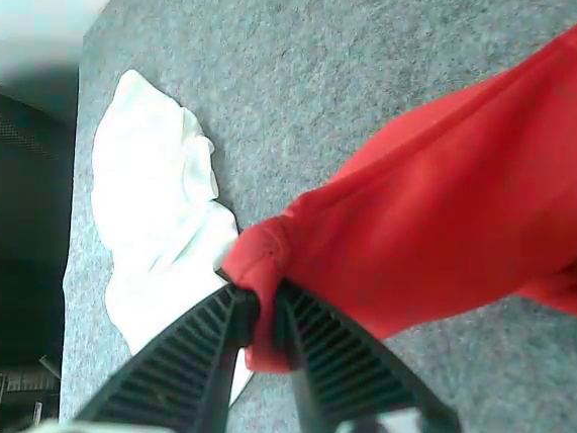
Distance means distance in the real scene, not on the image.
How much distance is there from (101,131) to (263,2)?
192 mm

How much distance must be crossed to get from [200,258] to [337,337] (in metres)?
0.182

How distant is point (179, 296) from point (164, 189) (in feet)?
0.269

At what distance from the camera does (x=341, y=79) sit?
0.825 ft

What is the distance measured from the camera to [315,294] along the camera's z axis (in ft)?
0.388

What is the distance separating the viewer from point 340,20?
0.854 ft

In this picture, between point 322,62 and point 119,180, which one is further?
point 119,180

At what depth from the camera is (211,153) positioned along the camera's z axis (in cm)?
32.1

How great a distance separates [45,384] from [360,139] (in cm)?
200.9

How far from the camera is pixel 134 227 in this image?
33.6 cm

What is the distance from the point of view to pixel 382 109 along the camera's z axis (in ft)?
0.750

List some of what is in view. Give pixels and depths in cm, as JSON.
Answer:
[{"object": "white shirt", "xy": [162, 208], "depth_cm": 31.5}]

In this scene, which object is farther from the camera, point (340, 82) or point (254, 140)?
point (254, 140)

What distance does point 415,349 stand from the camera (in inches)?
7.72

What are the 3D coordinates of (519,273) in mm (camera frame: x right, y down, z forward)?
(73, 18, 144)

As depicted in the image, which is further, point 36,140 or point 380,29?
point 36,140

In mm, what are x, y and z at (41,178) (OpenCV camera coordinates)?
(-327, -50, 609)

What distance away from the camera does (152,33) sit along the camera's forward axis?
42.7cm
